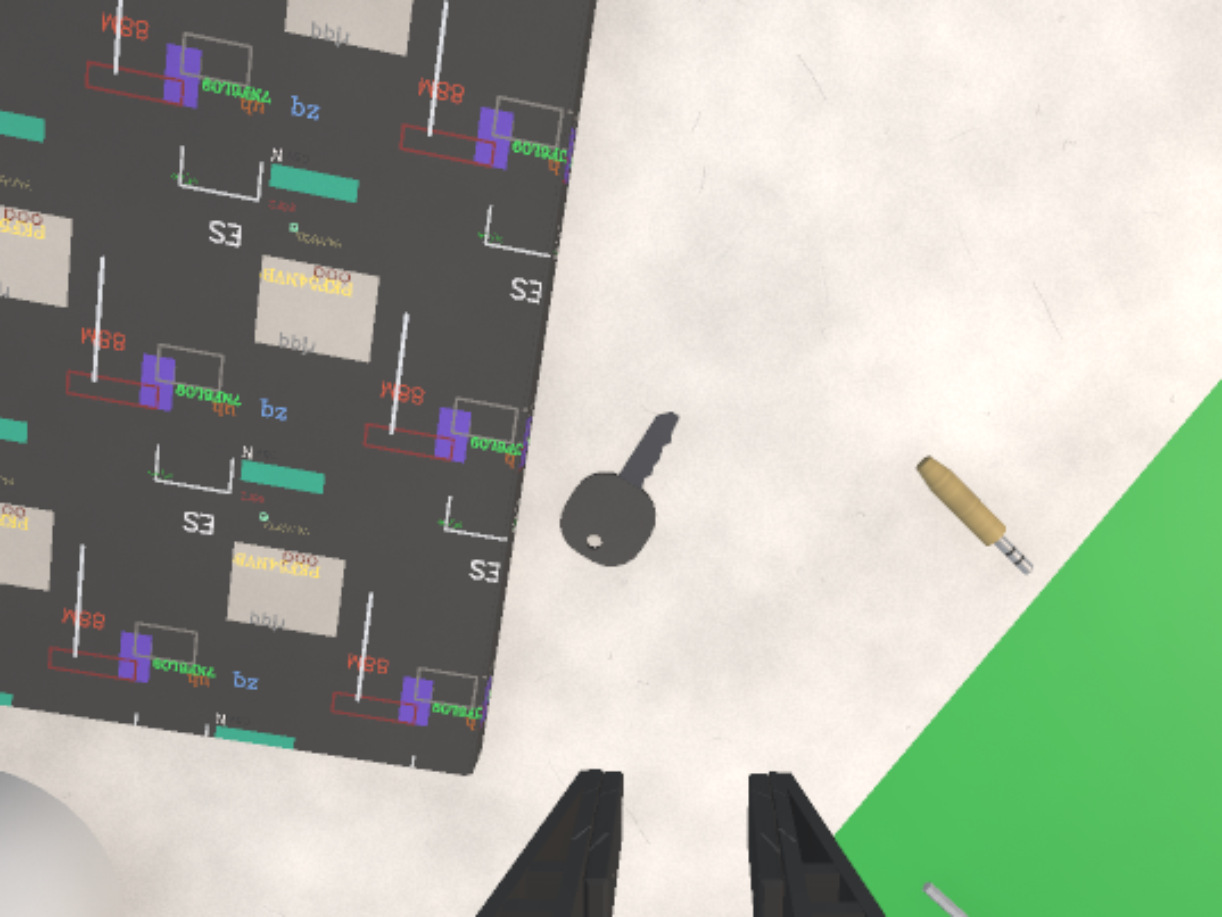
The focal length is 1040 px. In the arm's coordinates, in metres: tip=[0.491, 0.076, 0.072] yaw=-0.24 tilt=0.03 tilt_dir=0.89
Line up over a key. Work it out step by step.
Key: pixel (617, 504)
Spot straight below the gripper: (683, 514)
Error right in the picture ≈ -0.017 m
Error up in the picture ≈ 0.003 m
Picture right, in the arm's axes = (cos(yaw), sin(yaw)) = (cos(-0.24), sin(-0.24)) = (0.971, -0.238)
Picture up, in the arm's axes = (-sin(yaw), cos(yaw)) = (0.238, 0.971)
Move = error right × picture right + error up × picture up = -0.017 × (0.971, -0.238) + 0.003 × (0.238, 0.971) = (-0.016, 0.007) m
New position = tip + move = (0.491, 0.076) + (-0.016, 0.007) = (0.475, 0.083) m
Distance to move = √((-0.016)² + 0.007²) = 0.017 m
Lined up before the move (within 0.02 m)? 0.017 < 0.02, so yes
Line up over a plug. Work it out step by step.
Plug: pixel (970, 510)
Spot straight below the gripper: (683, 514)
Error right in the picture ≈ 0.075 m
Error up in the picture ≈ 0.004 m
Picture right, in the arm's axes = (cos(yaw), sin(yaw)) = (cos(-0.24), sin(-0.24)) = (0.971, -0.238)
Picture up, in the arm's axes = (-sin(yaw), cos(yaw)) = (0.238, 0.971)
Move = error right × picture right + error up × picture up = 0.075 × (0.971, -0.238) + 0.004 × (0.238, 0.971) = (0.074, -0.014) m
New position = tip + move = (0.491, 0.076) + (0.074, -0.014) = (0.565, 0.062) m
Distance to move = √(0.074² + (-0.014)²) = 0.075 m
Lined up before the move (within 0.02 m)? 0.075 ≥ 0.02, so no
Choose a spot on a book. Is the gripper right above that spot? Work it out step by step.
Book: pixel (274, 326)
Spot straight below the gripper: (683, 514)
Error right in the picture ≈ -0.099 m
Error up in the picture ≈ 0.048 m
Picture right, in the arm's axes = (cos(yaw), sin(yaw)) = (cos(-0.24), sin(-0.24)) = (0.971, -0.238)
Picture up, in the arm's axes = (-sin(yaw), cos(yaw)) = (0.238, 0.971)
Move = error right × picture right + error up × picture up = -0.099 × (0.971, -0.238) + 0.048 × (0.238, 0.971) = (-0.085, 0.070) m
New position = tip + move = (0.491, 0.076) + (-0.085, 0.070) = (0.406, 0.146) m
Distance to move = √((-0.085)² + 0.070²) = 0.110 m
Lined up (within 0.02 m)? 0.110 ≥ 0.02, so no
